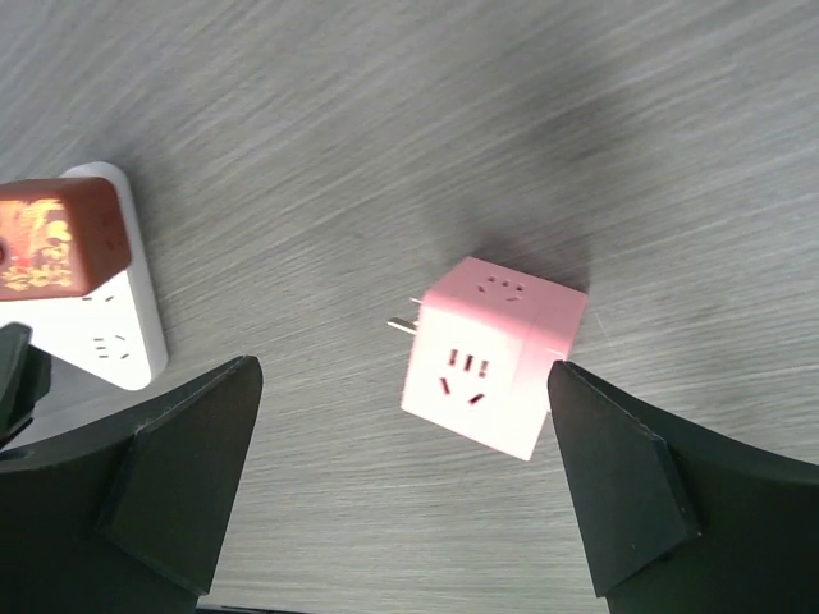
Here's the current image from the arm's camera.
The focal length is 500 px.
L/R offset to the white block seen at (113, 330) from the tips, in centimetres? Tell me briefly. 19.5 centimeters left or so.
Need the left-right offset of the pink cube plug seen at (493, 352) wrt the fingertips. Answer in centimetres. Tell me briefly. That's 3.4 centimeters right.
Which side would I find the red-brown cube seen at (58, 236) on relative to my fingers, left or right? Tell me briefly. I'm going with left.
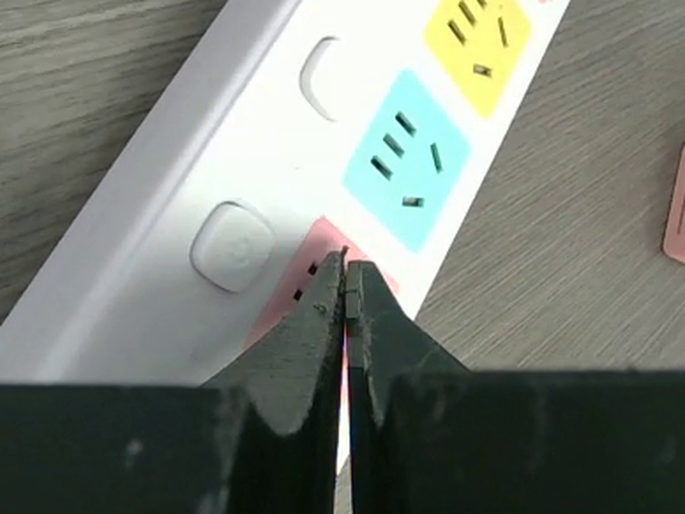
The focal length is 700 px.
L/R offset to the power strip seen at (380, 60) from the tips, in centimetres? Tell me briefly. 0.7 centimeters right or so.
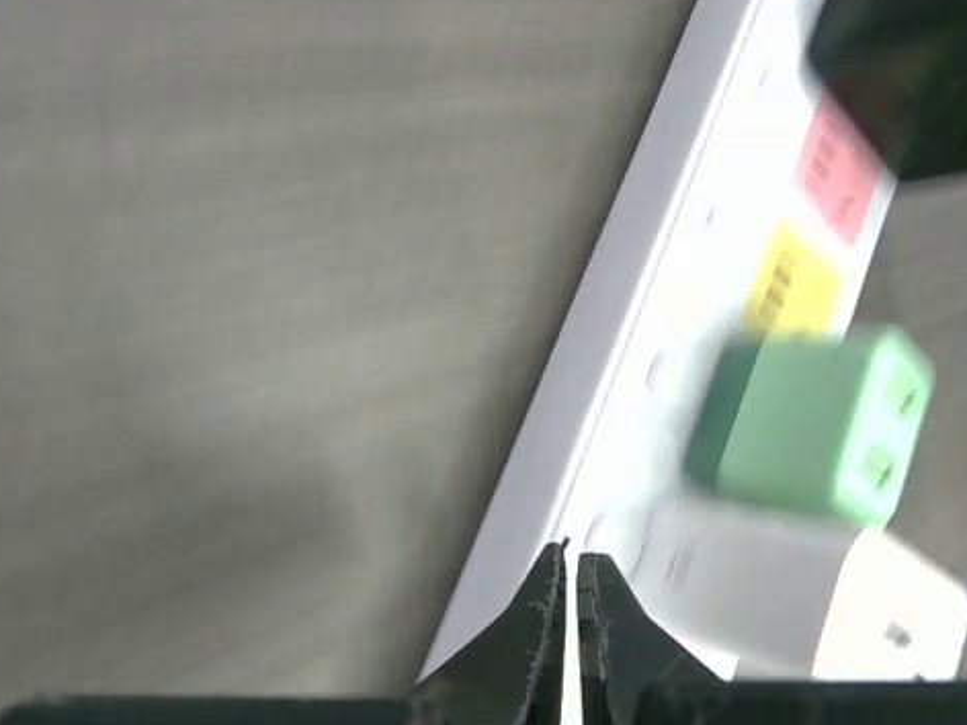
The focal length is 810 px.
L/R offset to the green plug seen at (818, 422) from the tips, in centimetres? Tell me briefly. 5.2 centimeters right or so.
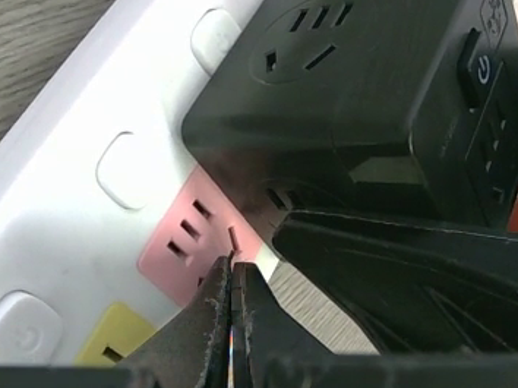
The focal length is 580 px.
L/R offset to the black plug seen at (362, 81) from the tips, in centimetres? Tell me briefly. 2.6 centimeters right or so.
